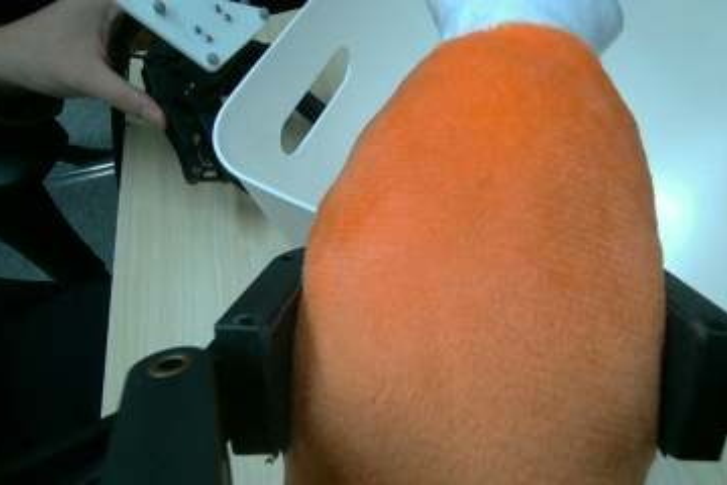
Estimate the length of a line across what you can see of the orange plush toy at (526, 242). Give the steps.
Physical size ≈ 6.1 cm
Edges: (307, 242), (659, 242)
Apparent size = 659 − 307 = 352 px
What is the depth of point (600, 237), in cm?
6.8
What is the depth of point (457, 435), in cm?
6.1
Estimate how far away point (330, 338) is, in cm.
7.0
